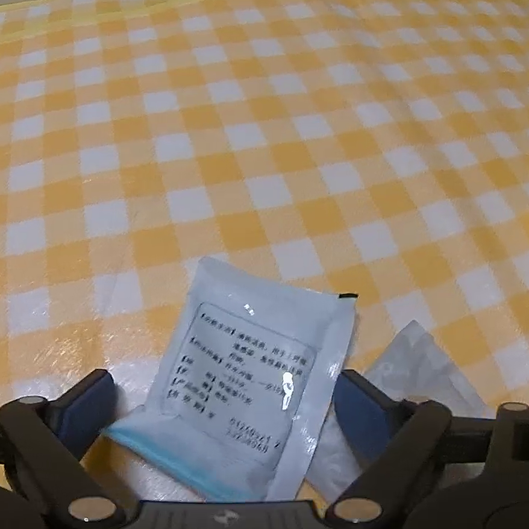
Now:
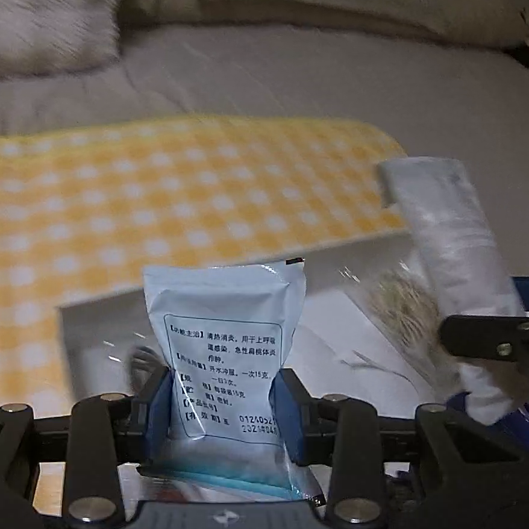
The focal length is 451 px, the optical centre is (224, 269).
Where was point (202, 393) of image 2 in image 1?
moved
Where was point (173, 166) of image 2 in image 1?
[504, 17]
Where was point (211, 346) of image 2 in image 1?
moved
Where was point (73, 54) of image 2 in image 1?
out of view
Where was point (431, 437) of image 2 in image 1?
on the gripper
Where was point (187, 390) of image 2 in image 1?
moved
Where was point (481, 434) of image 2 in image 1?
on the gripper
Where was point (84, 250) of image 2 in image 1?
[478, 88]
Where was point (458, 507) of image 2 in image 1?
on the gripper
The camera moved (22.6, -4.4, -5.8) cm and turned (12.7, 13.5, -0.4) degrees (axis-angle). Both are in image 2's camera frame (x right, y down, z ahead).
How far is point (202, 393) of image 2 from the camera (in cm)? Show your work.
In image 1: it moved, so can't triangulate
Depth: about 13.3 cm
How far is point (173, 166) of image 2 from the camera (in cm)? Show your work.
In image 1: (504, 17)
Lens distortion: too large to triangulate
Depth: about 45.5 cm
